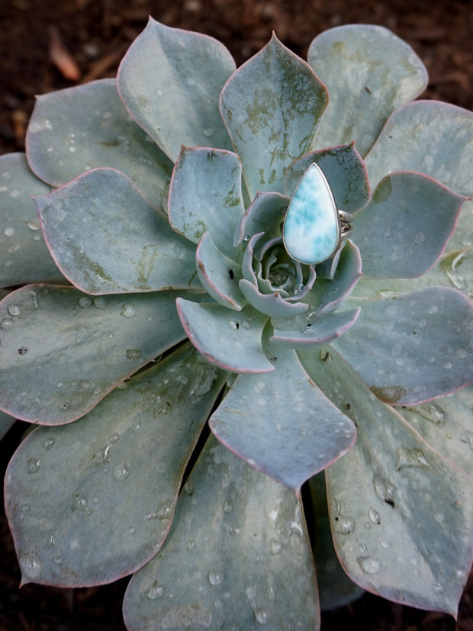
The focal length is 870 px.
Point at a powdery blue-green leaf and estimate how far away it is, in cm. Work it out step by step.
Pixel: (271, 114)
Opposite edges: (252, 197), (276, 37)
Size in the image = √((276 − 252)² + (197 − 37)²) = 162 px
True size ≈ 4.9 cm
Distance = focal length × true size / size in the image = 870 × 4.9 / 162 = 26.3 cm
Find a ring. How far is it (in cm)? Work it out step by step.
Pixel: (314, 220)
Opposite edges: (313, 264), (315, 163)
Size in the image = √((315 − 313)² + (264 − 163)²) = 101 px
True size ≈ 2.7 cm
Distance = focal length × true size / size in the image = 870 × 2.7 / 101 = 23.3 cm
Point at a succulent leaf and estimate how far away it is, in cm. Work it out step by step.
Pixel: (113, 237)
Opposite edges: (35, 197), (200, 288)
Size in the image = √((200 − 35)² + (288 − 197)²) = 188 px
True size ≈ 5.4 cm
Distance = focal length × true size / size in the image = 870 × 5.4 / 188 = 25.0 cm
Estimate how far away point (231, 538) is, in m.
0.25
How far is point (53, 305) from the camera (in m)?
0.25
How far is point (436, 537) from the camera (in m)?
0.24
